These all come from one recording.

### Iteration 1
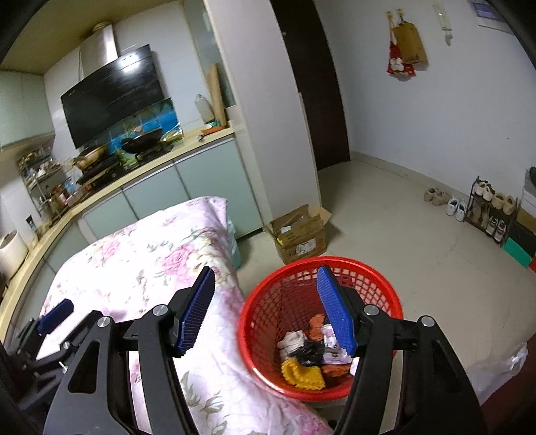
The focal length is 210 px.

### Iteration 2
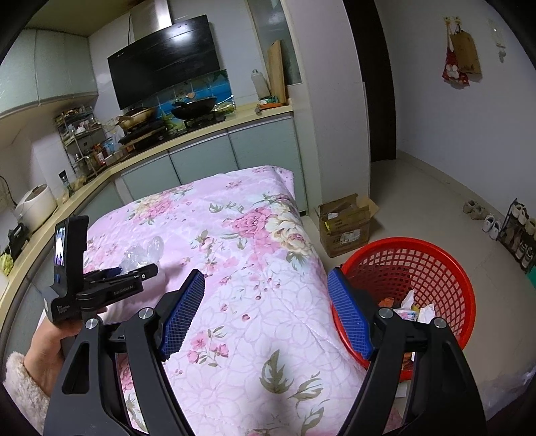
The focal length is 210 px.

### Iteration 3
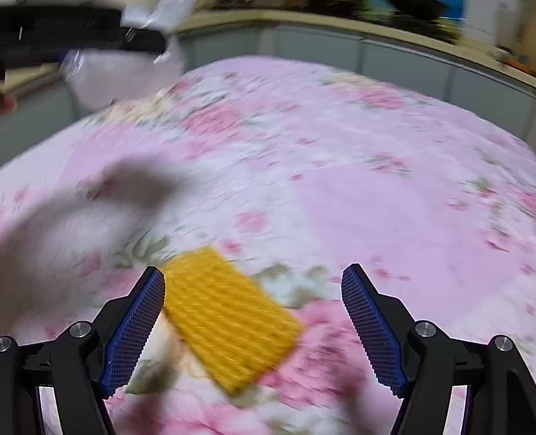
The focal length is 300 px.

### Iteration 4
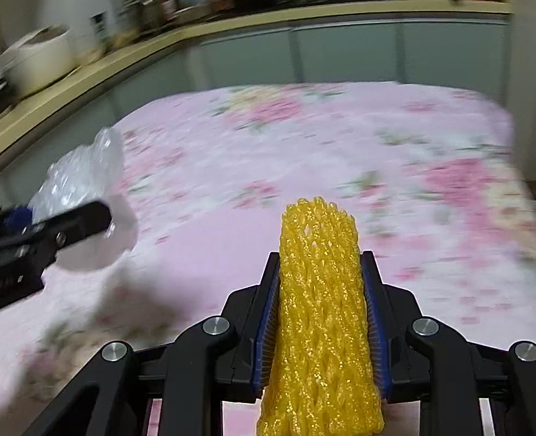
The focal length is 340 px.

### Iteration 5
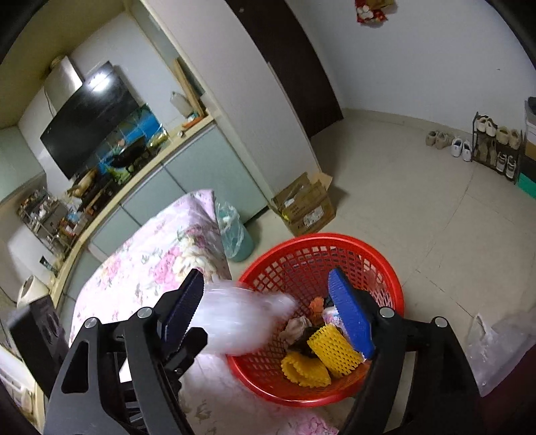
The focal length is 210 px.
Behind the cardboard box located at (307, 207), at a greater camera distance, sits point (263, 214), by 0.440 metres.
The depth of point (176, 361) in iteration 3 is 0.136 metres.
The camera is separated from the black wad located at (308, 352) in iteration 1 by 0.269 metres.
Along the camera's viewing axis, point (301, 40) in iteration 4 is 1.033 metres out.
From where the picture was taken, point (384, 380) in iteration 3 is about 0.073 metres away.
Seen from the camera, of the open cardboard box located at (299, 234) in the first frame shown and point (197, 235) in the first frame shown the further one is the open cardboard box located at (299, 234) in the first frame shown.
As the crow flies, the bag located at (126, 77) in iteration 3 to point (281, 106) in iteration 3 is 0.265 metres.
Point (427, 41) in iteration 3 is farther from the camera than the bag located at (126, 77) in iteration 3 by 0.668 metres.
